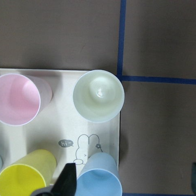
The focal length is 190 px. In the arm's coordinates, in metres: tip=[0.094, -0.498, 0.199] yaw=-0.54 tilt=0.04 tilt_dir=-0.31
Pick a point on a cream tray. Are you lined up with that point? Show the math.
Cream tray: at (111, 136)
Where the gripper would land: (124, 117)
Gap right in the picture ≈ -0.026 m
Gap up in the picture ≈ -0.039 m
Picture right, in the arm's axes = (cos(yaw), sin(yaw)) = (cos(-0.54), sin(-0.54)) = (0.858, -0.514)
Picture up, in the arm's axes = (-sin(yaw), cos(yaw)) = (0.514, 0.858)
Move = gap right * picture right + gap up * picture up = -0.026 * (0.858, -0.514) + (-0.039) * (0.514, 0.858) = (-0.042, -0.020) m
Target = tip + move = (0.094, -0.498) + (-0.042, -0.020) = (0.052, -0.518) m
Distance to move = sqrt((-0.042)^2 + (-0.020)^2) = 0.047 m
Lined up (within 0.02 m)? 0.047 >= 0.02, so no
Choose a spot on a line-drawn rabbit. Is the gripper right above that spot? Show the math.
Line-drawn rabbit: at (87, 150)
Where the gripper would land: (124, 117)
Gap right in the picture ≈ -0.074 m
Gap up in the picture ≈ -0.064 m
Picture right, in the arm's axes = (cos(yaw), sin(yaw)) = (cos(-0.54), sin(-0.54)) = (0.858, -0.514)
Picture up, in the arm's axes = (-sin(yaw), cos(yaw)) = (0.514, 0.858)
Move = gap right * picture right + gap up * picture up = -0.074 * (0.858, -0.514) + (-0.064) * (0.514, 0.858) = (-0.096, -0.017) m
Target = tip + move = (0.094, -0.498) + (-0.096, -0.017) = (-0.002, -0.515) m
Distance to move = sqrt((-0.096)^2 + (-0.017)^2) = 0.097 m
Lined up (within 0.02 m)? 0.097 >= 0.02, so no
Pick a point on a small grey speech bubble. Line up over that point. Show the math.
Small grey speech bubble: at (65, 142)
Where the gripper would land: (124, 117)
Gap right in the picture ≈ -0.117 m
Gap up in the picture ≈ -0.048 m
Picture right, in the arm's axes = (cos(yaw), sin(yaw)) = (cos(-0.54), sin(-0.54)) = (0.858, -0.514)
Picture up, in the arm's axes = (-sin(yaw), cos(yaw)) = (0.514, 0.858)
Move = gap right * picture right + gap up * picture up = -0.117 * (0.858, -0.514) + (-0.048) * (0.514, 0.858) = (-0.125, 0.019) m
Target = tip + move = (0.094, -0.498) + (-0.125, 0.019) = (-0.031, -0.479) m
Distance to move = sqrt((-0.125)^2 + 0.019^2) = 0.126 m
Lined up before the move (within 0.02 m)? 0.126 >= 0.02, so no
